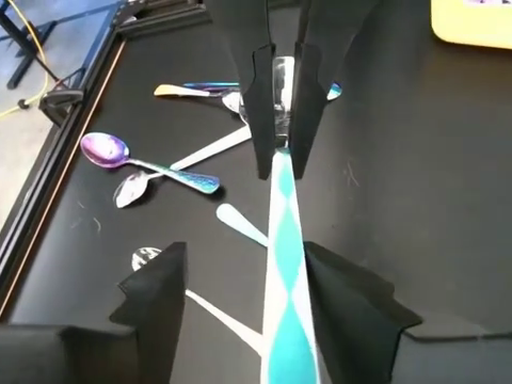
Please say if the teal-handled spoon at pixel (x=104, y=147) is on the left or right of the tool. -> left
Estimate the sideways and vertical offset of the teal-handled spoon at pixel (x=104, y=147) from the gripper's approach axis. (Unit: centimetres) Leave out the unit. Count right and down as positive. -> -13.7, 3.1
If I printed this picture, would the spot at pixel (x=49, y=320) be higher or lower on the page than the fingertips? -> lower
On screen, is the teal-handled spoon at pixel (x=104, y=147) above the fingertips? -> yes
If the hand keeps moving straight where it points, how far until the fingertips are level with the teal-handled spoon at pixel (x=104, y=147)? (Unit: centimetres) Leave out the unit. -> 30.7
